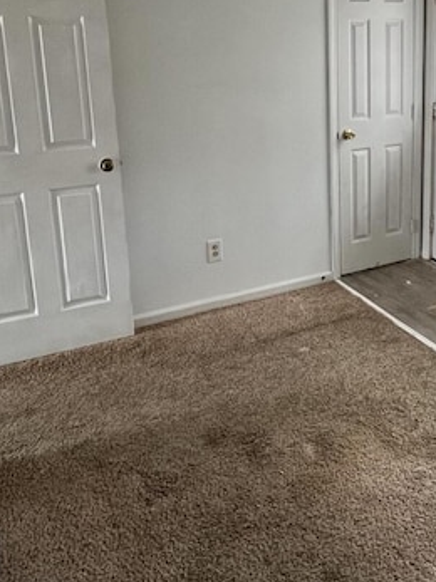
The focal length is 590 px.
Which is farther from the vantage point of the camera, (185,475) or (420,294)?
(420,294)

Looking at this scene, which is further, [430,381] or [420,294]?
[420,294]

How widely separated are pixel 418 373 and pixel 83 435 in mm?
1449

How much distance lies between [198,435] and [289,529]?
61 centimetres

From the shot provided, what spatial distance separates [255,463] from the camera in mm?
2367

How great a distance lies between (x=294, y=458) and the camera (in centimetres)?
236

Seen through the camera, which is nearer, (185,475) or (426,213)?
(185,475)

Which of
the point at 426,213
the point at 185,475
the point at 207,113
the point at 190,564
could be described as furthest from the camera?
the point at 426,213

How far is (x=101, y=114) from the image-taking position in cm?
289

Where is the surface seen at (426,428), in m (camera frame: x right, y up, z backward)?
(0.85, -0.53, -2.41)

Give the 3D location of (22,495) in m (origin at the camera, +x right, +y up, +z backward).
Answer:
(-0.63, -0.65, -2.40)

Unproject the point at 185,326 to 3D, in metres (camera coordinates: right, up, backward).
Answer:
(-0.15, -0.15, -3.41)

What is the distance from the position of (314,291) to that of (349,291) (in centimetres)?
22

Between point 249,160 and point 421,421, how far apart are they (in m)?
1.69

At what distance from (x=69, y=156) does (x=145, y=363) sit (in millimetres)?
1062

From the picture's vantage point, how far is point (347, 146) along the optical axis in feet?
11.5

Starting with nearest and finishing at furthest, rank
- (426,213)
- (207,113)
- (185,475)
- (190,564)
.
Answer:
(190,564) → (185,475) → (207,113) → (426,213)

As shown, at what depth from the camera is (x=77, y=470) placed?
2.48m

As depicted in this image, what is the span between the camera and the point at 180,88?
10.0 feet

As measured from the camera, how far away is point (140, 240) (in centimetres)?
331

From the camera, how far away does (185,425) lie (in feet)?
8.65

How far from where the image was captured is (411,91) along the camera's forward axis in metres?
3.50

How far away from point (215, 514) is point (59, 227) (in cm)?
156
